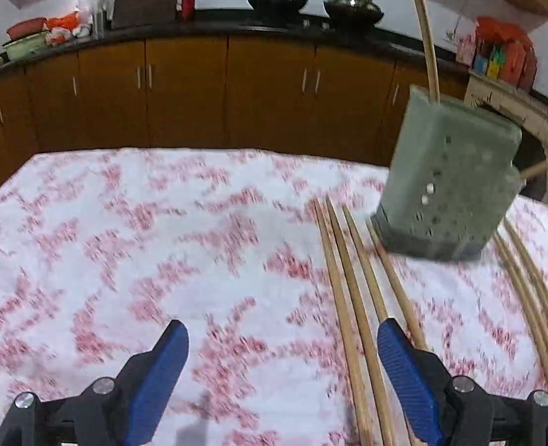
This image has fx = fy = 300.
What distance separates pixel (471, 393) from pixel (42, 196)?
(1) 0.419m (2) 0.164m (3) 0.262m (4) 0.669m
Answer: (1) 0.419m
depth of pixel (307, 37)
(1) 0.542m (2) 1.140m
Answer: (2) 1.140m
Distance from pixel (45, 151) to pixel (280, 293)?
(1) 0.967m (2) 1.863m
Answer: (2) 1.863m
distance from camera to pixel (280, 293)?
(1) 0.357m (2) 0.223m (3) 0.573m
Answer: (2) 0.223m
At what distance from the camera does pixel (471, 393) appear?
(1) 0.028m (2) 0.061m (3) 0.013m
Answer: (2) 0.061m
How far is pixel (286, 218) from where the picture was taken?
(1) 0.187m (2) 0.119m (3) 0.296m (4) 0.468m
Answer: (3) 0.296m
Is pixel (45, 151) further away from the camera than pixel (42, 196)?
(1) No (2) Yes
Answer: (2) Yes
